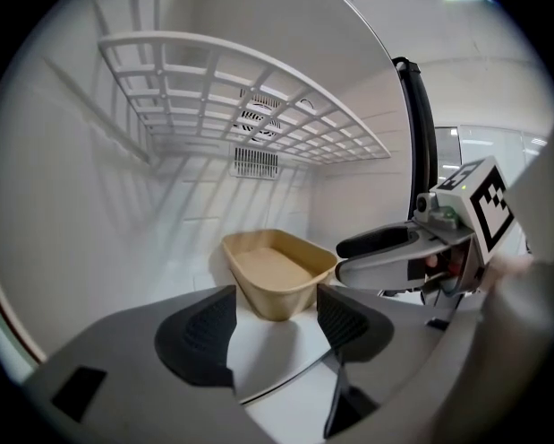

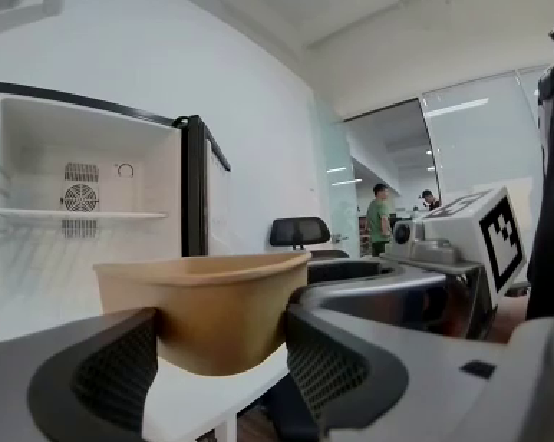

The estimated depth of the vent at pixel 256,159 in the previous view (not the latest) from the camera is 23.8 cm.
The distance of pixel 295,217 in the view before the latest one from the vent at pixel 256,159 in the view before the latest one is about 15.5 cm.
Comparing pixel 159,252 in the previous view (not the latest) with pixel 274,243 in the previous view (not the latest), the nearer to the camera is pixel 159,252 in the previous view (not the latest).
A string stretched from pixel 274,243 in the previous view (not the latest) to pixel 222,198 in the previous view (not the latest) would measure 14.3 cm.
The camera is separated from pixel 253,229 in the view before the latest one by 26.0 cm.
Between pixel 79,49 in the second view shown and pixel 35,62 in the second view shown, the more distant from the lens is pixel 79,49 in the second view shown.
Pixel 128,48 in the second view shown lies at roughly 58.6 cm from the camera.
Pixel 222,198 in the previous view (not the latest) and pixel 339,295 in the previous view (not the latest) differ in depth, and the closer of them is pixel 339,295 in the previous view (not the latest).
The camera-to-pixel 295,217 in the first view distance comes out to 31.4 cm.
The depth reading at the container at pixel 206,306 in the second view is 9.6 cm.
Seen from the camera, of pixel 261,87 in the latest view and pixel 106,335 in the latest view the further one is pixel 261,87 in the latest view.
